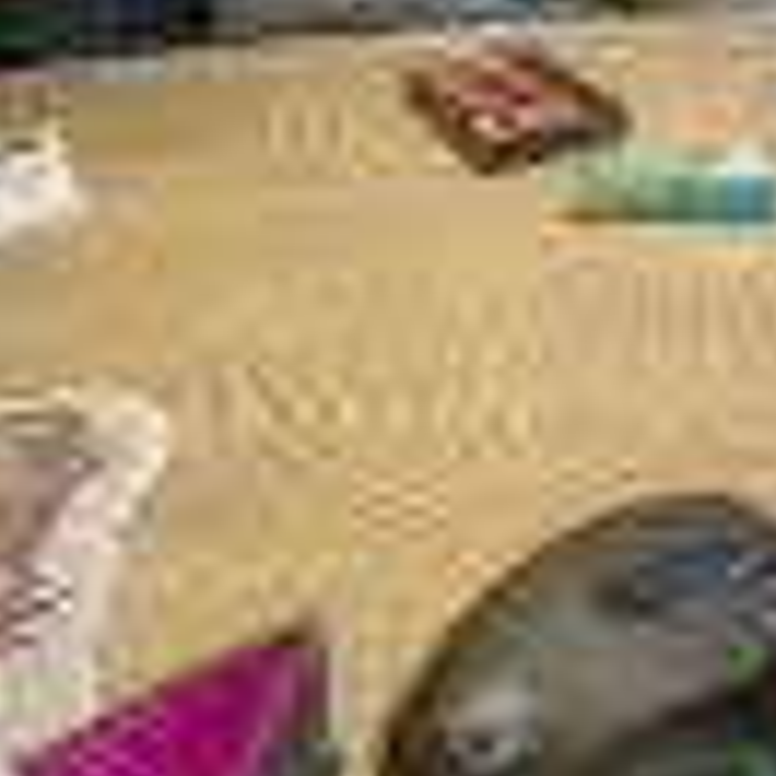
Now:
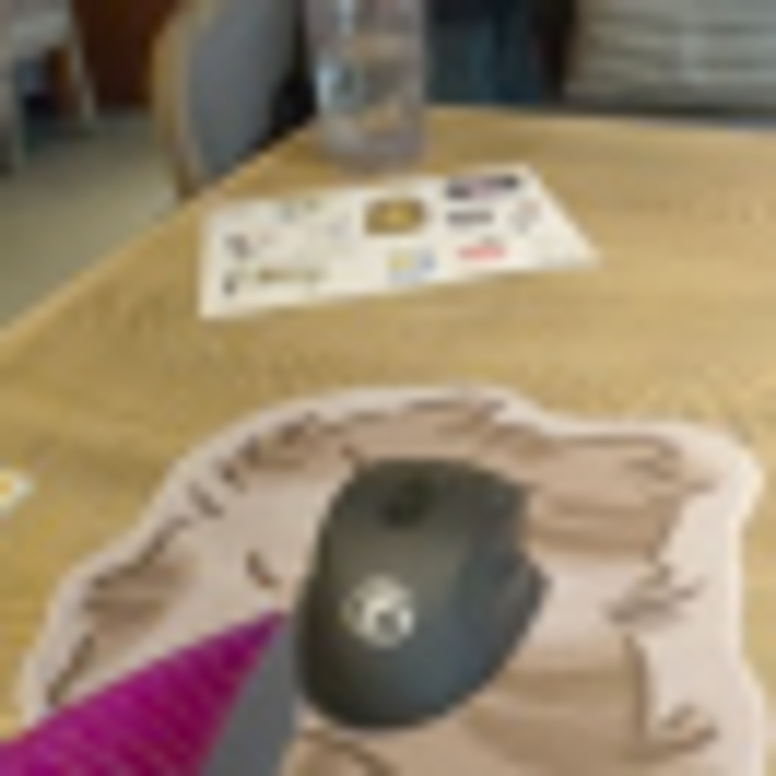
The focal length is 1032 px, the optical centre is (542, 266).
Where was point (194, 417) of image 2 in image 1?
out of view
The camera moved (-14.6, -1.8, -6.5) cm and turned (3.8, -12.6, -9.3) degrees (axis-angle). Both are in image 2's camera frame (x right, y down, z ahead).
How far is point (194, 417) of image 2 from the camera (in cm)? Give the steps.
In image 1: out of view, so can't triangulate
Depth by eye ≈ 44.6 cm
